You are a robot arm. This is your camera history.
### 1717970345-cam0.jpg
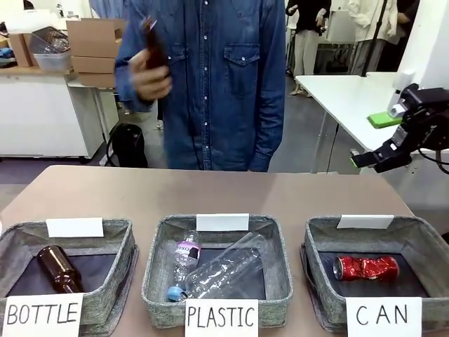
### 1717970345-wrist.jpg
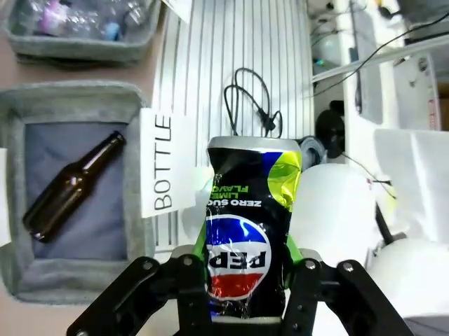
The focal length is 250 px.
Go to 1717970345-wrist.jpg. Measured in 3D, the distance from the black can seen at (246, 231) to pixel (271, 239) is 13 mm.
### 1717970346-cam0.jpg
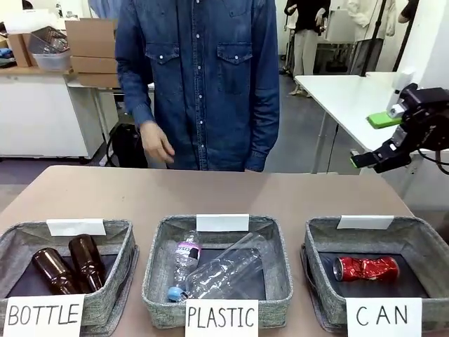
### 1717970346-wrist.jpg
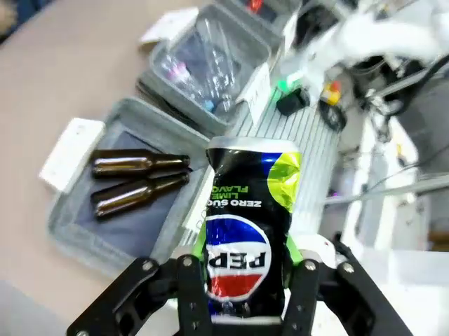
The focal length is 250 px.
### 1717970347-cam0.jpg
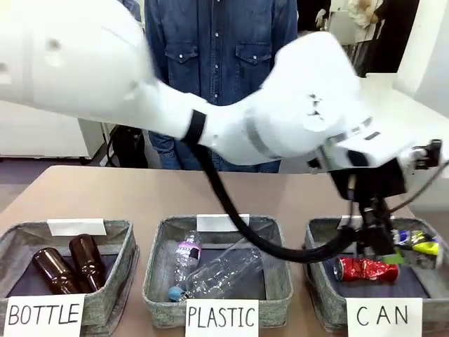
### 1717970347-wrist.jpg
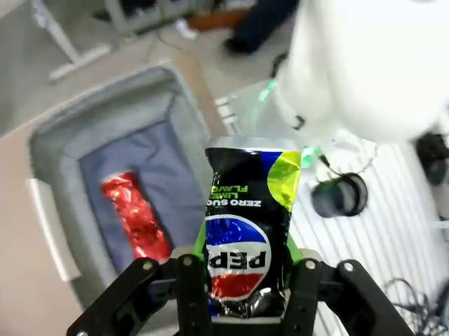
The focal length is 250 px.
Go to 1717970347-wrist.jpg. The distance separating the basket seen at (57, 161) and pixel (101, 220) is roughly 118 mm.
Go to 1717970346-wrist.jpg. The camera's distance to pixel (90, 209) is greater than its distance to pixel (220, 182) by 302 mm.
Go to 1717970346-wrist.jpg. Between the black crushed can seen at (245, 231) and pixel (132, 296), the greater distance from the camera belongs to the black crushed can seen at (245, 231).
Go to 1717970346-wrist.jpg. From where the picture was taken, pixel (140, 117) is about 489 mm away.
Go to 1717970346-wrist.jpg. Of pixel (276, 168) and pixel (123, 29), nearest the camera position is pixel (276, 168).
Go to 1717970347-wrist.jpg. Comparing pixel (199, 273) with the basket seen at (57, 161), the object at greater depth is the basket seen at (57, 161).
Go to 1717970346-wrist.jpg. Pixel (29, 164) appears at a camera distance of 381 mm.
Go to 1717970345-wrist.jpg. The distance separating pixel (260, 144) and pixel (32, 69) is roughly 374 mm.
